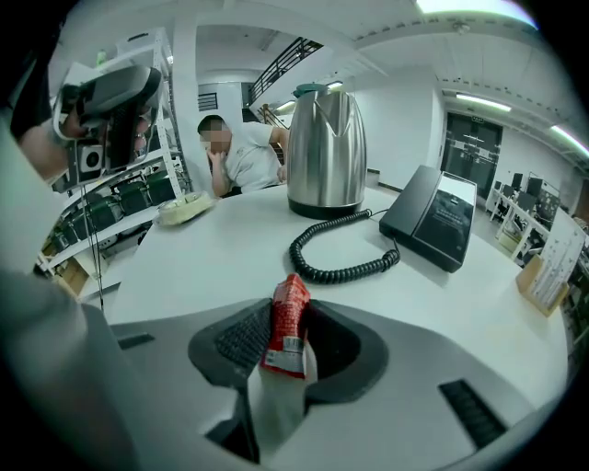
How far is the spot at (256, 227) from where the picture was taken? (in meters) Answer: It's roughly 0.225 meters from the lens.
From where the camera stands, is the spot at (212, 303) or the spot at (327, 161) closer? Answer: The spot at (212, 303) is in front.
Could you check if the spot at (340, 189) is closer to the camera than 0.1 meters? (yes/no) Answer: no
